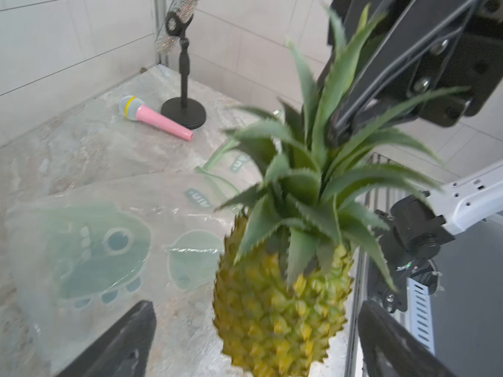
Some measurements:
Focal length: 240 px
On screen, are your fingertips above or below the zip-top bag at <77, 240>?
below
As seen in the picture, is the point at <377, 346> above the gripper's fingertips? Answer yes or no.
no
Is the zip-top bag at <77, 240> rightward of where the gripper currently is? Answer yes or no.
no
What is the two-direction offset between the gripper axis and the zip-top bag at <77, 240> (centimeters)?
28.7 to the left, 18.0 down
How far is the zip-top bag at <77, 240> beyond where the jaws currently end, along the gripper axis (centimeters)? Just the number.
23.6
